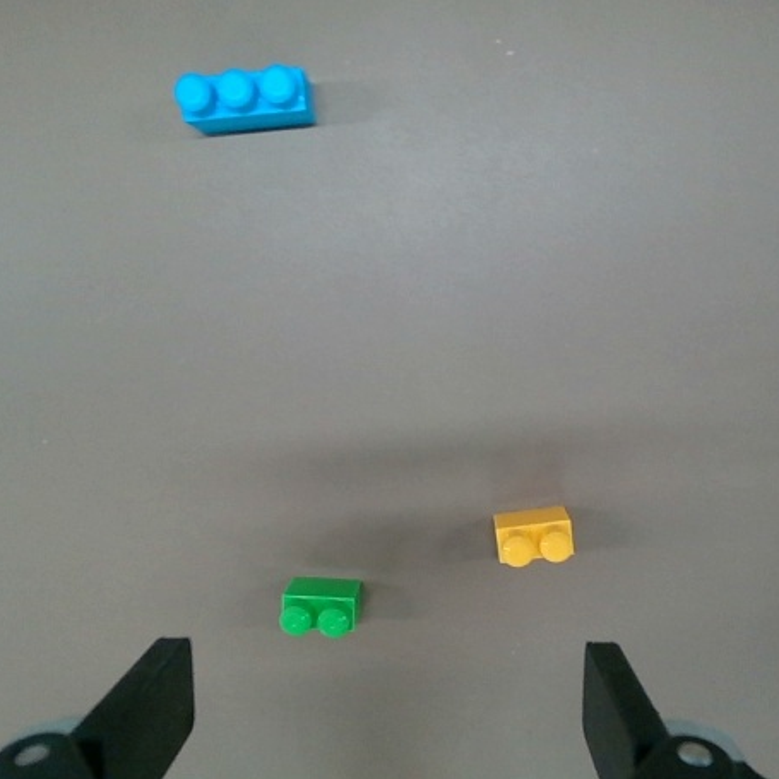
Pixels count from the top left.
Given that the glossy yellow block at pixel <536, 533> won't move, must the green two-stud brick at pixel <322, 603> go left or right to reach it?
right
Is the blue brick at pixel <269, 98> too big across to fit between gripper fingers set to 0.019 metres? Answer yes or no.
yes
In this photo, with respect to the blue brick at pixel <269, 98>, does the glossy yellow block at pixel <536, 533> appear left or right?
right
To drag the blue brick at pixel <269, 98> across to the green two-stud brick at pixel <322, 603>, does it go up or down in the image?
down
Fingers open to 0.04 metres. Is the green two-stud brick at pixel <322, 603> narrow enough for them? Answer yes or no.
no
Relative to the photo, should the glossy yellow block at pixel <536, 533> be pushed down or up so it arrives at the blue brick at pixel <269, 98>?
up
